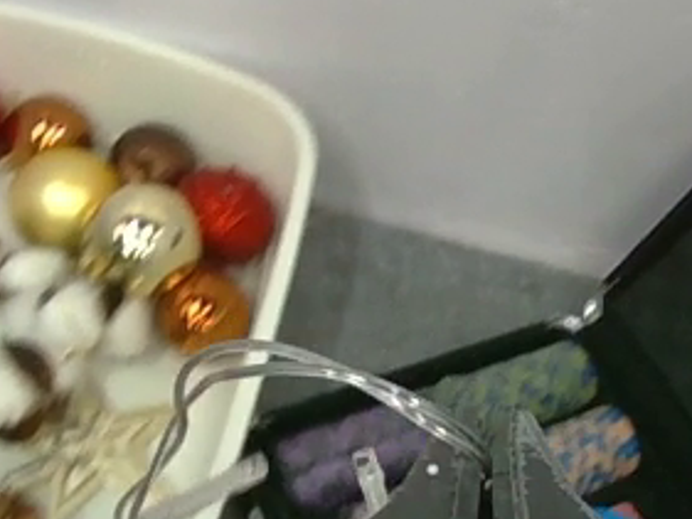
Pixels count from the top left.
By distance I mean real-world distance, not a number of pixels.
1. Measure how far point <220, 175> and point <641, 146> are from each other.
Roughly 23.2cm.
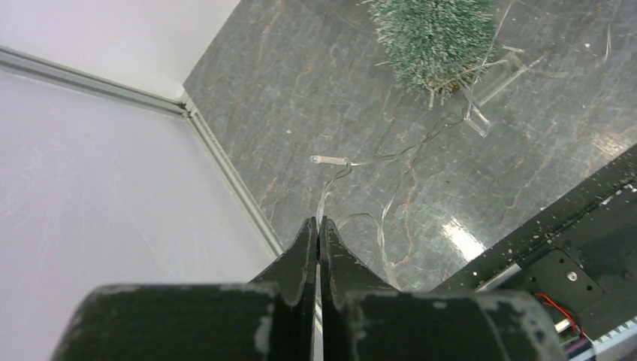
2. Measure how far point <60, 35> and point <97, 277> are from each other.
Roughly 45.6cm.
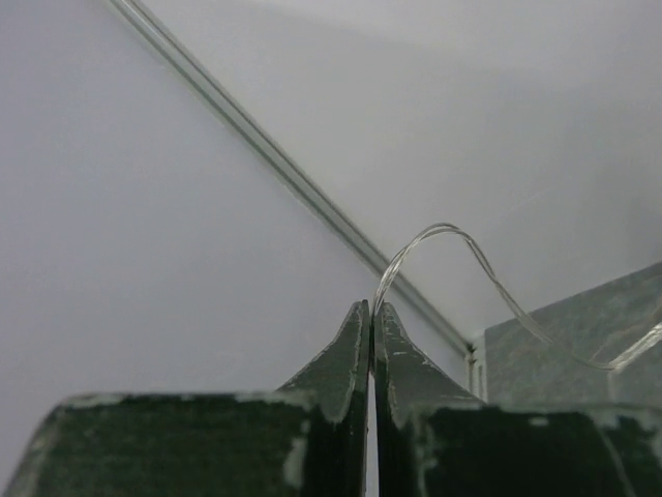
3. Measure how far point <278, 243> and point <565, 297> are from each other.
Roughly 54.1cm.
